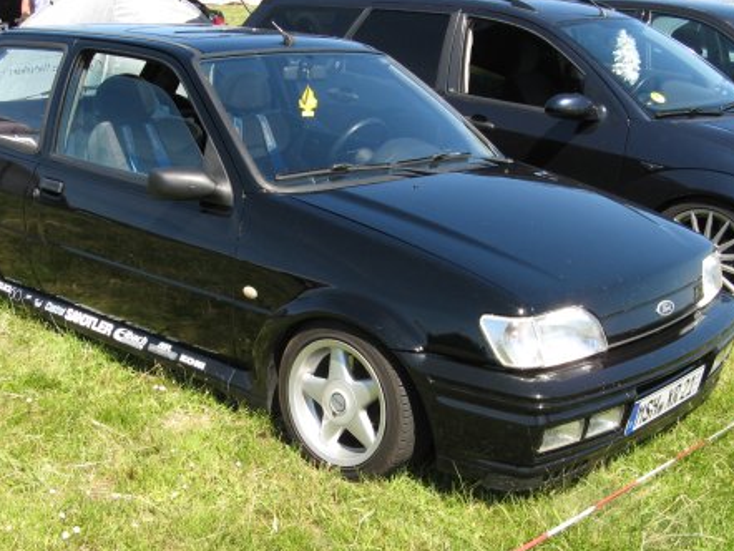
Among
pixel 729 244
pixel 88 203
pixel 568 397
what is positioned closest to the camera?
pixel 568 397

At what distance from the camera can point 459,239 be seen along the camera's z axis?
11.3 ft

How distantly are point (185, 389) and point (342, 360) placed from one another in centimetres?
104

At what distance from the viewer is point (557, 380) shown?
3.11 metres

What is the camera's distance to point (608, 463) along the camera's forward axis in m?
3.71

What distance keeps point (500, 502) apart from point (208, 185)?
151 cm

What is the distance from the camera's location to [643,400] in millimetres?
3349

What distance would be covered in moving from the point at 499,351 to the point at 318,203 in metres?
0.92

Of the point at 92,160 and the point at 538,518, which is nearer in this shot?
the point at 538,518

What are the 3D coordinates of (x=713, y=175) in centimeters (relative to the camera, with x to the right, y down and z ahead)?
(174, -51, 534)

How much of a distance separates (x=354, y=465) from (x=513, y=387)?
699 mm

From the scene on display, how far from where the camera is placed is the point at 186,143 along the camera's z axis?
13.2 ft

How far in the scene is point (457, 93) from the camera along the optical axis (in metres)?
6.15

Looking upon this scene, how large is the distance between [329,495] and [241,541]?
37 cm

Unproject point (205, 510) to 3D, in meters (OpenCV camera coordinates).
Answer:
(-0.52, 0.76, 3.31)

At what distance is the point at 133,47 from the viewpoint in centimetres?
430

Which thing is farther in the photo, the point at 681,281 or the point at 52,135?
the point at 52,135

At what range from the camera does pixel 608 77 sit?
577 cm

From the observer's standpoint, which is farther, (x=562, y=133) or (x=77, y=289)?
(x=562, y=133)

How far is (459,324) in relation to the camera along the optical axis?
10.4 feet

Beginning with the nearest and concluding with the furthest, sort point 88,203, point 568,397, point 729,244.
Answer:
point 568,397 < point 88,203 < point 729,244

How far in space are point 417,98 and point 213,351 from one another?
1.52 metres

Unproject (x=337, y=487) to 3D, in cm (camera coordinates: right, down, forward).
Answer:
(-10, 71, 345)
